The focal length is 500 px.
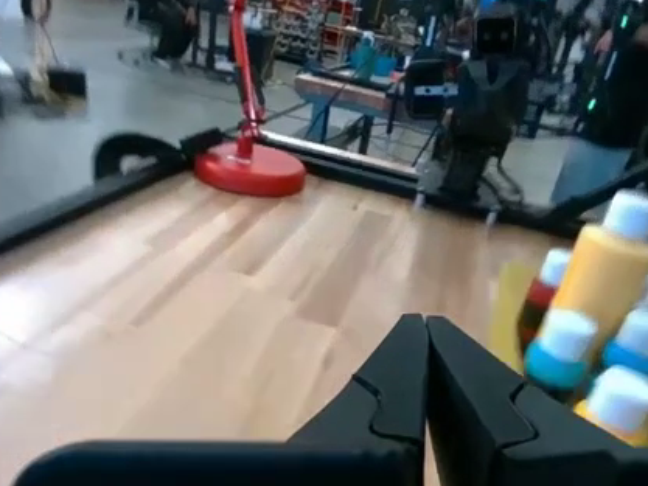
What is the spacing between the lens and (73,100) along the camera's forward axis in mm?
3577

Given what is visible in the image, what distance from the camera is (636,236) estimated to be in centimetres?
29.2

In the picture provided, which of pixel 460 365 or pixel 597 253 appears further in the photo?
pixel 597 253

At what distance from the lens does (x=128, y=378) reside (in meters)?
0.30

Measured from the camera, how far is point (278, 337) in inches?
14.18

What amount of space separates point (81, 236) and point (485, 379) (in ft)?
1.44

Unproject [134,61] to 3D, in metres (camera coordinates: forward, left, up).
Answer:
(4.501, 1.594, 1.541)

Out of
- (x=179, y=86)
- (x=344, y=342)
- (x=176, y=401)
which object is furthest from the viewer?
(x=179, y=86)

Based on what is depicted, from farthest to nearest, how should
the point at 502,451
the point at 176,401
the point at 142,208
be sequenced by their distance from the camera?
the point at 142,208, the point at 176,401, the point at 502,451

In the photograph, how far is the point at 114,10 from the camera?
5049 mm

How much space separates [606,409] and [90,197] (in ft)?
1.50

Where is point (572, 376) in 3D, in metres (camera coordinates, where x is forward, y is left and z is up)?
(0.284, -0.149, -0.080)

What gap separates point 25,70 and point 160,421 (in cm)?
372.1

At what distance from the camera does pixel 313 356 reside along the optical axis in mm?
347

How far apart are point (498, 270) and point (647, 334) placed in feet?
0.71

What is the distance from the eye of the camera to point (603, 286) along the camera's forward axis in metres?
0.30

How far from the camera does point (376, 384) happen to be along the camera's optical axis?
7.2 cm

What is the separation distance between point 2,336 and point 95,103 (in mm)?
3634

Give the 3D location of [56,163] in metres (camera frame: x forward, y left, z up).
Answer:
(2.657, 1.319, 0.391)

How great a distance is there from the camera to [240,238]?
48.4 centimetres

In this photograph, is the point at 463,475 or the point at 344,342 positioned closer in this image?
the point at 463,475

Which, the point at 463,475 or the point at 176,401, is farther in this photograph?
the point at 176,401

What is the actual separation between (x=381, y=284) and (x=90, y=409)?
0.25 meters
